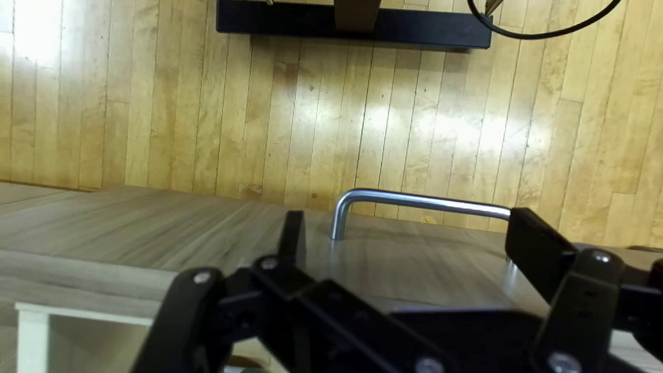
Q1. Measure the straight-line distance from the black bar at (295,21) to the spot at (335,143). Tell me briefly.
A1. The black bar at (295,21) and the spot at (335,143) are 11.6 inches apart.

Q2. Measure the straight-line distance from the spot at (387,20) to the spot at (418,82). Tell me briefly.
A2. The spot at (387,20) and the spot at (418,82) are 6.6 inches apart.

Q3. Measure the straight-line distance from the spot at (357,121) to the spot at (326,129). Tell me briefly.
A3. The spot at (357,121) and the spot at (326,129) are 3.1 inches apart.

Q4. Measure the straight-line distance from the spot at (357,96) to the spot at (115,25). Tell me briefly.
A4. The spot at (357,96) and the spot at (115,25) are 24.1 inches apart.

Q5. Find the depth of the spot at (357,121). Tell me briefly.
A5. Relative to the camera, the spot at (357,121) sits at a depth of 36.9 inches.

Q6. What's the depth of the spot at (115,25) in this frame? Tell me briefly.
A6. The depth of the spot at (115,25) is 36.2 inches.

